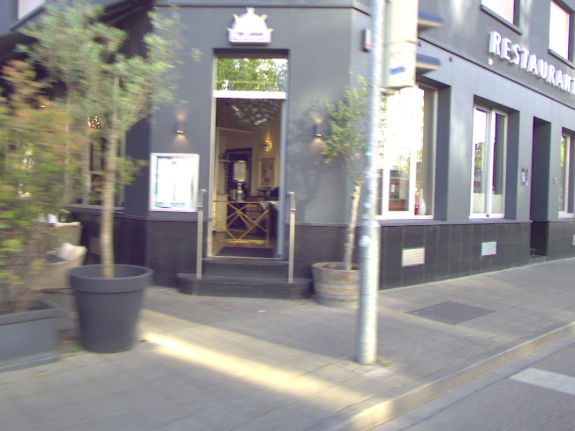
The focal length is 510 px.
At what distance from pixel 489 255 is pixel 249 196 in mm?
5350

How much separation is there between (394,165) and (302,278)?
4.11m

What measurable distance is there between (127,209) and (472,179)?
23.2 ft

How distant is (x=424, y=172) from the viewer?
997 centimetres

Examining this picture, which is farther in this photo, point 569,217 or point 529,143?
point 569,217

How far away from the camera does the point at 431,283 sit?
8.71m

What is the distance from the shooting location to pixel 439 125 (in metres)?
9.60

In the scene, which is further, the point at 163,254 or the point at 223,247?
the point at 223,247

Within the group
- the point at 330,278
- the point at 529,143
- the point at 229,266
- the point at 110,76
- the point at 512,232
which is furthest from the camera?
the point at 529,143

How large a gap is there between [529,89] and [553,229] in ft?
11.7

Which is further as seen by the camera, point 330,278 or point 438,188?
point 438,188

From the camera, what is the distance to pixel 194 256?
710 centimetres

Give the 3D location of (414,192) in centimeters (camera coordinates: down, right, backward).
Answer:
(-39, 215, -911)

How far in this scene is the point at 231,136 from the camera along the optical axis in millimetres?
13598

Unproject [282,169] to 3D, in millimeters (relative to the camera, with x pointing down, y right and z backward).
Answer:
(-647, -92, -7535)

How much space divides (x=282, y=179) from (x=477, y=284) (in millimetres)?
3914

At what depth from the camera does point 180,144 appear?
7.06 metres

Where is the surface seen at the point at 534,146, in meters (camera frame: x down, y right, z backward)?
(-1.70, 6.19, -13.76)

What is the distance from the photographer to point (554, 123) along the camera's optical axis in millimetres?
13531

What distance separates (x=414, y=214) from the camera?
9111 millimetres

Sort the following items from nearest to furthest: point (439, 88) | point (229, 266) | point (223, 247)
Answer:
point (229, 266) → point (223, 247) → point (439, 88)

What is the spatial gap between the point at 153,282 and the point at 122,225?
116 centimetres

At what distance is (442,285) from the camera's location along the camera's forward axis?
8653mm
